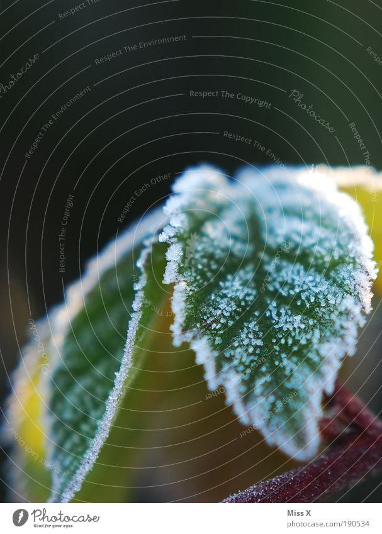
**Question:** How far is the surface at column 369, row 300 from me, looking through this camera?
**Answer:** 7.0 cm

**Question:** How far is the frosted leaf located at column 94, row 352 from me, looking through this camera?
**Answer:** 6.9 cm

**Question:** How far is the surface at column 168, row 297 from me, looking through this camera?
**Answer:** 6.9 cm

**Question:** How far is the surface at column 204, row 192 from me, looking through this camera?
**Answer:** 6.8 cm

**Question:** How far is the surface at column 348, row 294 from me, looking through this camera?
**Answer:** 7.0 cm

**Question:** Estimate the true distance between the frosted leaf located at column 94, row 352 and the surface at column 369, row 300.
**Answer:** 3.9 cm

